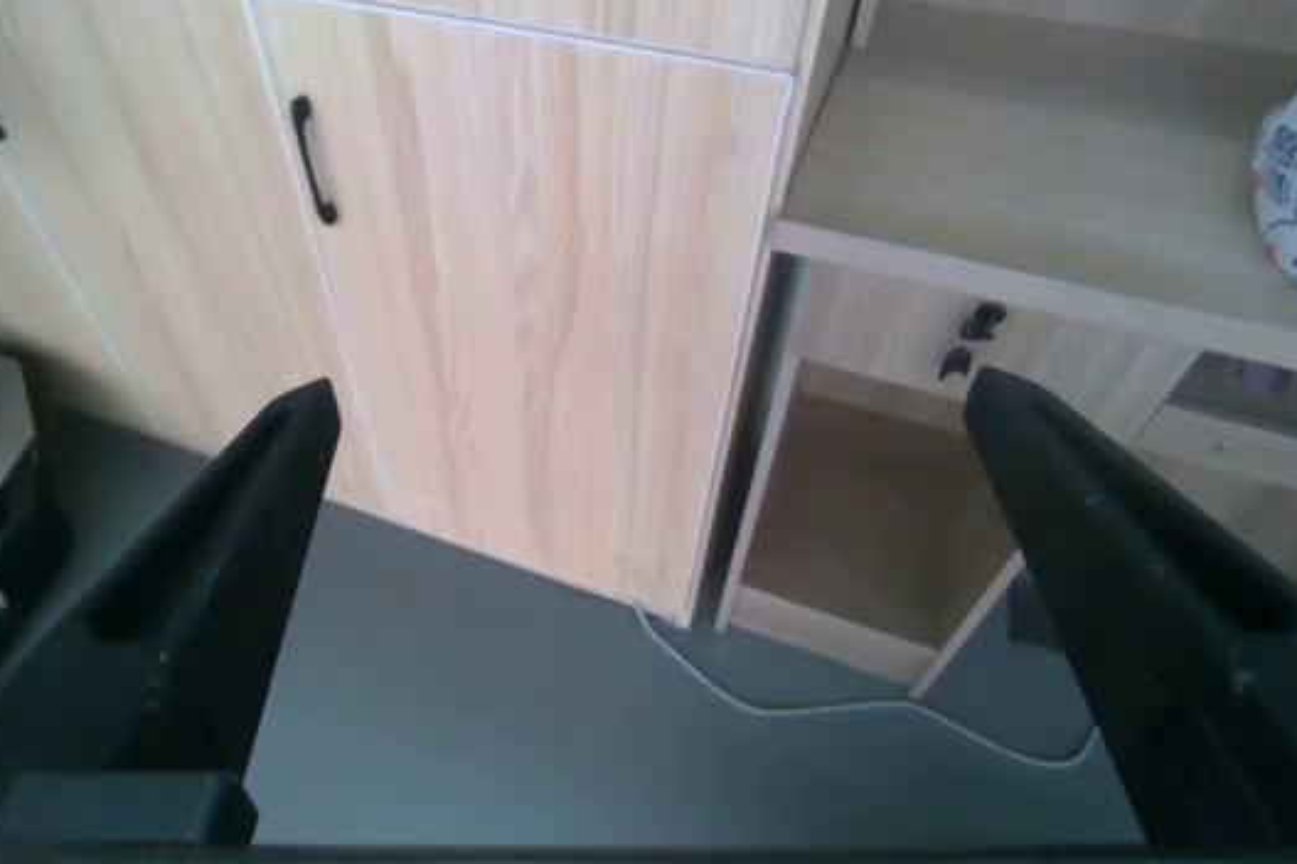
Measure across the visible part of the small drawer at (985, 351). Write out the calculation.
True size ~ 27.0 cm
Edges: (797, 304), (1164, 396)
Size in pixels = sqrt((1164 - 797)**2 + (396 - 304)**2) = 378 px
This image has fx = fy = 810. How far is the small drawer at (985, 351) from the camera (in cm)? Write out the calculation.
Depth = focal length * true size / size in pixels = 810 * 27.0 / 378 = 57.9 cm
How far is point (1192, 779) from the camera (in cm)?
8.2
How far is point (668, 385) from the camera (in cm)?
73.0
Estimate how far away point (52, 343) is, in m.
1.089
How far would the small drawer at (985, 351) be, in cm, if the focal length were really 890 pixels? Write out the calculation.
Depth = focal length * true size / size in pixels = 890 * 27.0 / 378 = 63.6 cm
